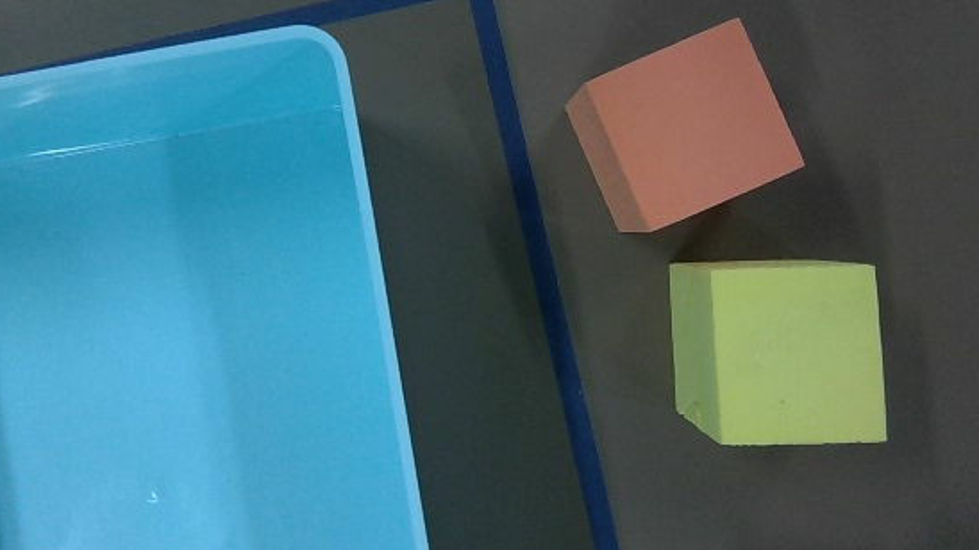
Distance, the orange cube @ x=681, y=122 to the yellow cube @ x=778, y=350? Somewhere around 90 mm.
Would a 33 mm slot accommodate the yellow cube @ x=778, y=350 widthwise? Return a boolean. False
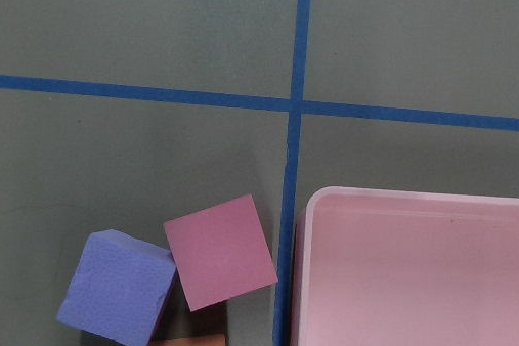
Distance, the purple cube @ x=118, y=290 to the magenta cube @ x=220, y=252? Somewhere around 68 mm.
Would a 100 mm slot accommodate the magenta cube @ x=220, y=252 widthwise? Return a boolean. True
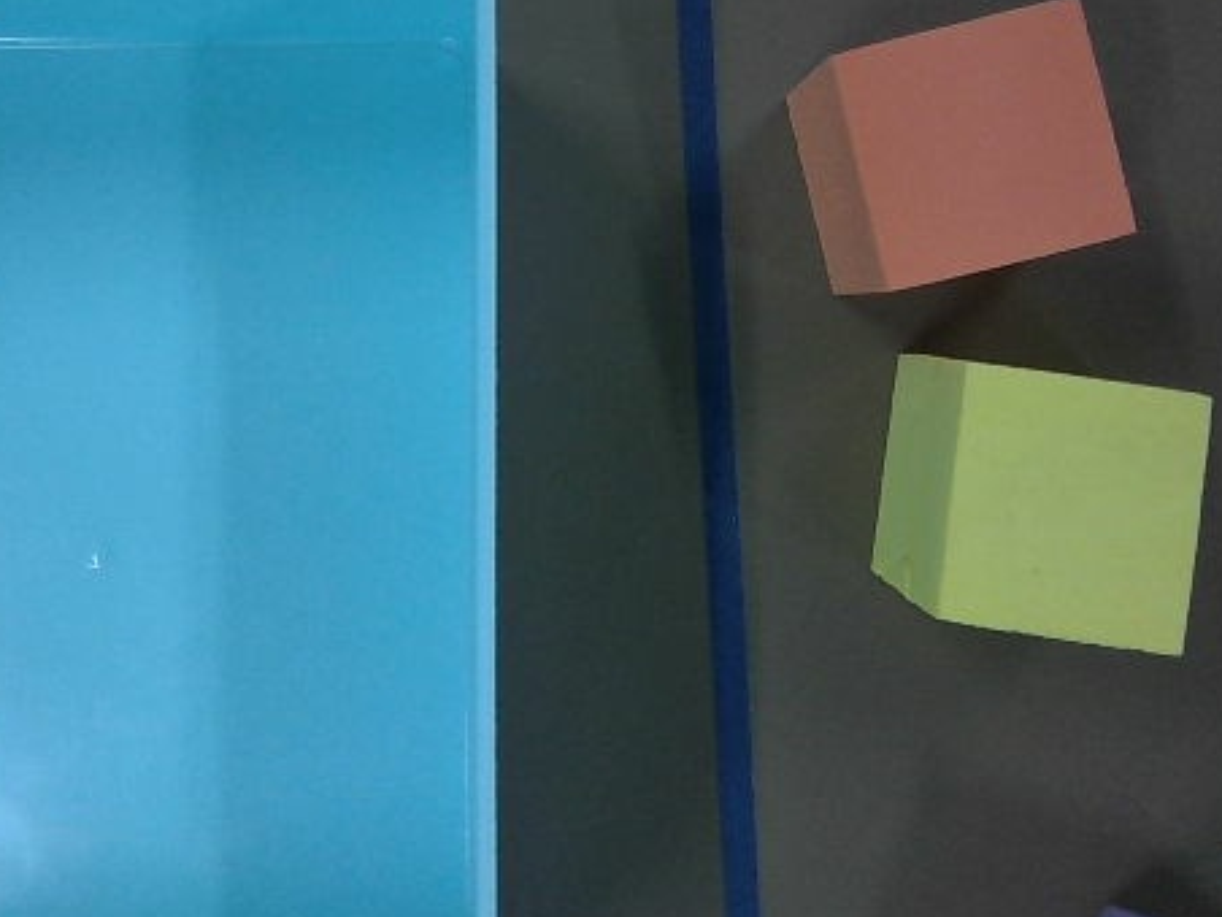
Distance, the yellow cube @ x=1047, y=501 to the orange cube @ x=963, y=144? Somewhere around 90 mm.
